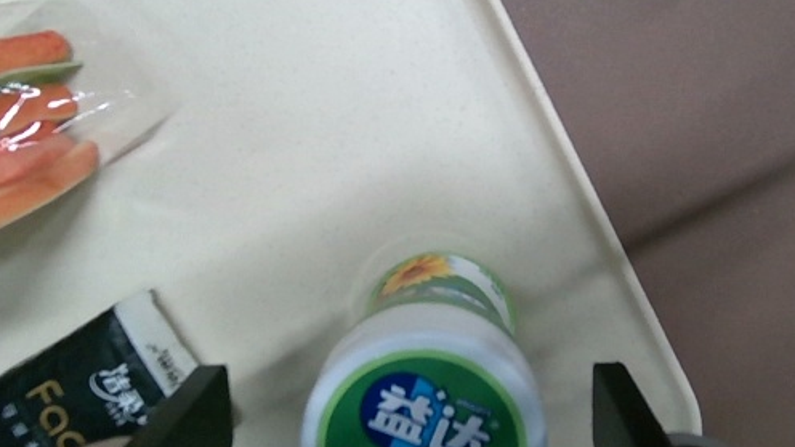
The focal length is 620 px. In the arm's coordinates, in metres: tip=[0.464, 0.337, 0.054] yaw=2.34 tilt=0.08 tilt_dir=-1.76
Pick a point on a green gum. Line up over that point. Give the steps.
Green gum: pixel (422, 430)
Going straight down, the gripper lands at: (417, 370)
Error right in the picture: about 0.004 m
Error up in the picture: about -0.003 m
Picture right, in the arm's axes = (cos(yaw), sin(yaw)) = (cos(2.34), sin(2.34)) = (-0.696, 0.718)
Picture up, in the arm's axes = (-sin(yaw), cos(yaw)) = (-0.718, -0.696)
Move = error right * picture right + error up * picture up = 0.004 * (-0.696, 0.718) + (-0.003) * (-0.718, -0.696) = (-0.001, 0.005) m
Target = tip + move = (0.464, 0.337) + (-0.001, 0.005) = (0.463, 0.342) m
Distance to move = sqrt((-0.001)^2 + 0.005^2) = 0.005 m
Lined up already (within 0.02 m)? 0.005 < 0.02, so yes
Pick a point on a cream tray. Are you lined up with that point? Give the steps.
Cream tray: pixel (306, 61)
Going straight down, the gripper lands at: (417, 370)
Error right in the picture: about -0.042 m
Error up in the picture: about 0.083 m
Picture right, in the arm's axes = (cos(yaw), sin(yaw)) = (cos(2.34), sin(2.34)) = (-0.696, 0.718)
Picture up, in the arm's axes = (-sin(yaw), cos(yaw)) = (-0.718, -0.696)
Move = error right * picture right + error up * picture up = -0.042 * (-0.696, 0.718) + 0.083 * (-0.718, -0.696) = (-0.030, -0.088) m
Target = tip + move = (0.464, 0.337) + (-0.030, -0.088) = (0.434, 0.249) m
Distance to move = sqrt((-0.030)^2 + (-0.088)^2) = 0.093 m
Lined up (within 0.02 m)? 0.093 >= 0.02, so no
